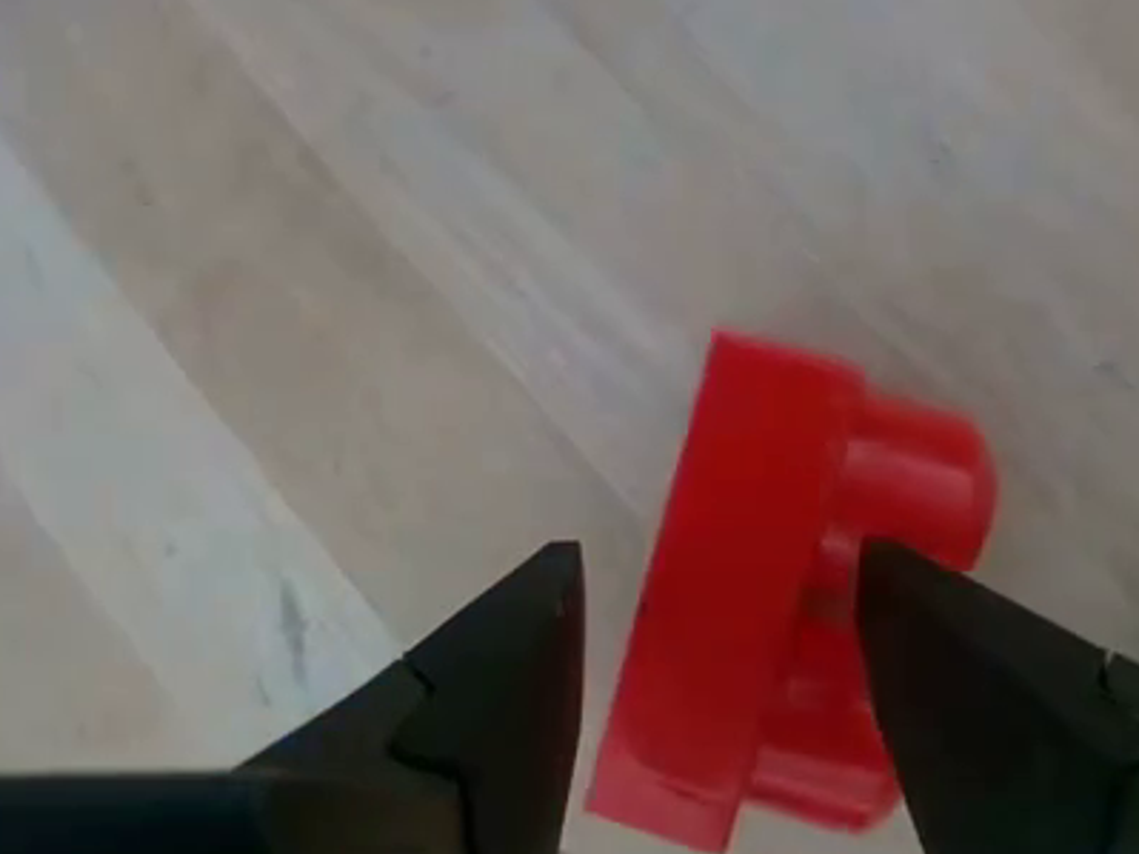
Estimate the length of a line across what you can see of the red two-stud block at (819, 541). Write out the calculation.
Physical size ≈ 5.3 cm
Opposite edges: (748, 797), (864, 385)
Apparent size = √((864 - 748)² + (797 - 385)²) = 428 px
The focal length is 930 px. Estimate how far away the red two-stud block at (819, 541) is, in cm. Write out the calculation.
Distance from the camera = focal length × physical size / apparent size = 930 × 5.3 / 428 = 11.5 cm
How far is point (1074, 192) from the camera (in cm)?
13.0
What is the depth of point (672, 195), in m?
0.148
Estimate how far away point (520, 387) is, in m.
0.156
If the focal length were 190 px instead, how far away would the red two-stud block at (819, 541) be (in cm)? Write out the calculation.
Distance from the camera = focal length × physical size / apparent size = 190 × 5.3 / 428 = 2.4 cm
